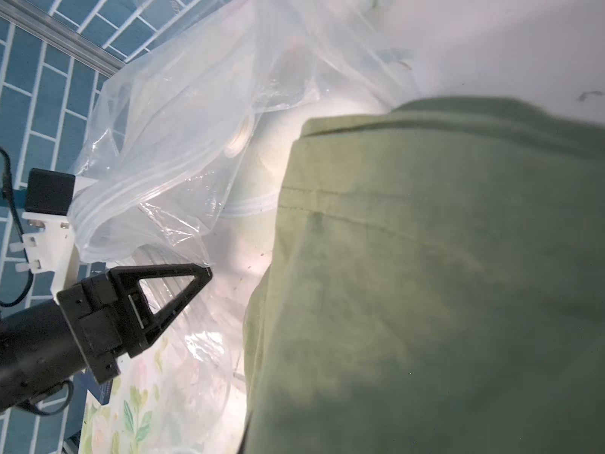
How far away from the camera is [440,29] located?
205mm

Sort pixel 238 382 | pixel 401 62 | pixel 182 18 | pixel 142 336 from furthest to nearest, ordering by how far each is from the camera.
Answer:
pixel 182 18, pixel 238 382, pixel 401 62, pixel 142 336

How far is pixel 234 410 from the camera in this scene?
0.255 m

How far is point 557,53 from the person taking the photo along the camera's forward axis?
0.542ft

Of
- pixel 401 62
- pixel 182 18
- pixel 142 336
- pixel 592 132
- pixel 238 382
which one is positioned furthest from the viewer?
pixel 182 18

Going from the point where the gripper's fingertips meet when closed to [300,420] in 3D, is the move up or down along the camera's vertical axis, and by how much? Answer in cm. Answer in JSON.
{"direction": "down", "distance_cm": 6.2}

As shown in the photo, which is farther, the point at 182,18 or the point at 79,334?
the point at 182,18

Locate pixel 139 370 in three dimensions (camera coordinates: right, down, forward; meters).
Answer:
(-0.238, 0.196, 0.359)

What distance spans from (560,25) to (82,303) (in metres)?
0.355

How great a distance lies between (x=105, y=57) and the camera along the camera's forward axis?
20.41 inches

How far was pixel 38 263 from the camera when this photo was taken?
0.605 feet

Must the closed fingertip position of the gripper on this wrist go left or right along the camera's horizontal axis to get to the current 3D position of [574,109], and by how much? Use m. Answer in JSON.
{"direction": "right", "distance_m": 0.163}

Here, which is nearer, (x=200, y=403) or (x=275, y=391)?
(x=275, y=391)

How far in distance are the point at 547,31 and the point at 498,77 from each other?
3.3 cm

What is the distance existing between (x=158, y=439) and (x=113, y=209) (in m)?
0.294

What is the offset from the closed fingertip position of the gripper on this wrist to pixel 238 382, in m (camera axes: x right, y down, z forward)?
(-0.063, 0.096, 0.162)

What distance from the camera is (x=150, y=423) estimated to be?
32.8 centimetres

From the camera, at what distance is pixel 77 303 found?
6.63 inches

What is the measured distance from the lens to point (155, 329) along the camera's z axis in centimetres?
20.2

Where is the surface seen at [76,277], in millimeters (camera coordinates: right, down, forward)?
(-171, 35, 186)

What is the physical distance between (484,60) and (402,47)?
64 millimetres

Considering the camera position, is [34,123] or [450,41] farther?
[34,123]

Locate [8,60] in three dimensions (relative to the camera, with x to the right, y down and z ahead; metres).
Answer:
(-0.505, -0.267, 0.427)

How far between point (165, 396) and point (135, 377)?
8.2cm

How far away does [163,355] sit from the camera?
0.332m

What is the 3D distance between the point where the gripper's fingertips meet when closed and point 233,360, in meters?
0.200

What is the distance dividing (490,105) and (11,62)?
0.704 m
